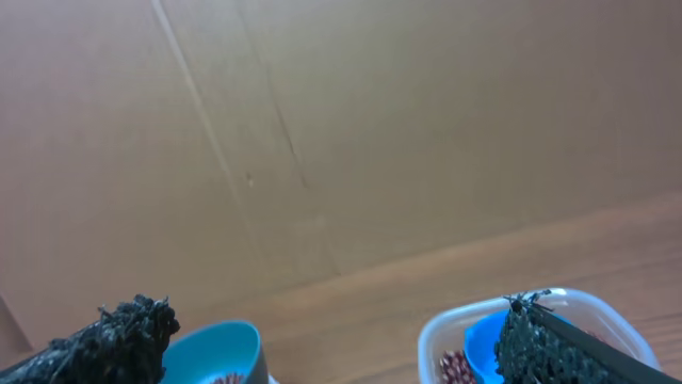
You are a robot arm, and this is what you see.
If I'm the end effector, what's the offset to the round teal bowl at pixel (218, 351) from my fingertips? left: 144 mm; down: 273 mm; forward: 220 mm
